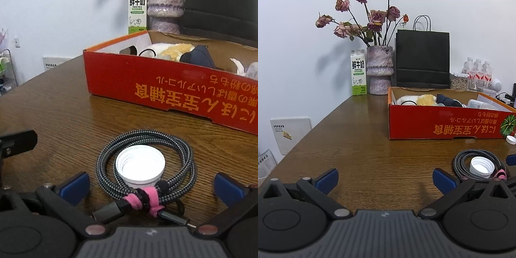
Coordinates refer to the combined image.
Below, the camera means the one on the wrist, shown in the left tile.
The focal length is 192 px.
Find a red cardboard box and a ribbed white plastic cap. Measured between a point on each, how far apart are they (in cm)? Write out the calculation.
Red cardboard box: at (203, 100), depth ≈ 21.8 cm
Ribbed white plastic cap: at (140, 167), depth ≈ 15.8 cm
Gap across the image ≈ 9.7 cm
Depth gap = 21.8 - 15.8 = 6.0 cm
Straight-line distance = √(gap across the image² + depth gap²) = √(9.7² + 6.0²) = 11.4 cm
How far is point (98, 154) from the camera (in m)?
0.190
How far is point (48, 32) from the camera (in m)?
0.979
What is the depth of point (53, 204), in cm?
6.8
